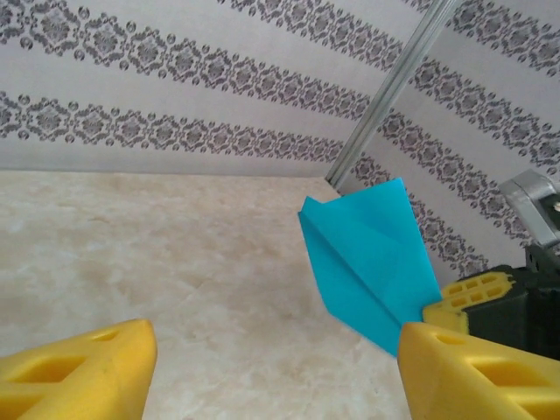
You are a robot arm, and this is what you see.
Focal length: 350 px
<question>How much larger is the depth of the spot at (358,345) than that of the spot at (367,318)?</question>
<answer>241 mm.</answer>
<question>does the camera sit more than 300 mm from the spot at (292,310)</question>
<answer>Yes.</answer>
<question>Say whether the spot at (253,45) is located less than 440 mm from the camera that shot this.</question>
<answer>No.</answer>
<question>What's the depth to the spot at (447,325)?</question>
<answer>235 mm.</answer>
